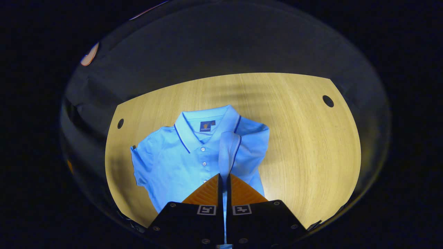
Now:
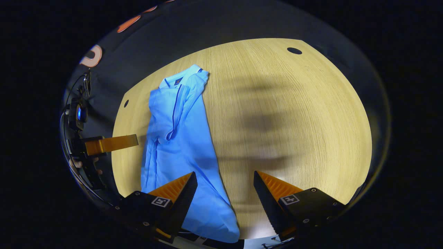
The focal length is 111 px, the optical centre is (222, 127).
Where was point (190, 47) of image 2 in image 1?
[216, 69]
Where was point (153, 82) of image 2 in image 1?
[161, 107]
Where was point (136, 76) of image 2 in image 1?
[135, 90]
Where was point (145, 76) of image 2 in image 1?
[147, 92]
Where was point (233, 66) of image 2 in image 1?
[278, 122]
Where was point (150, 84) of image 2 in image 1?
[156, 109]
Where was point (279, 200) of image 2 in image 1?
on the gripper
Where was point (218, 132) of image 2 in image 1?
hidden
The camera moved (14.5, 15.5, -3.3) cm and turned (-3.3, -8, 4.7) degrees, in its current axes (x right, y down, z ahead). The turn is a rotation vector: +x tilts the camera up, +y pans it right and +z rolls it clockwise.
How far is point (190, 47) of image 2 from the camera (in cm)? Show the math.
Same point in image 1: (216, 69)
Lens distortion: too large to triangulate
Depth ~ 34.8 cm
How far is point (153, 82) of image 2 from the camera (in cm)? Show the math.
Same point in image 1: (161, 107)
Lens distortion: too large to triangulate
Depth ~ 40.4 cm
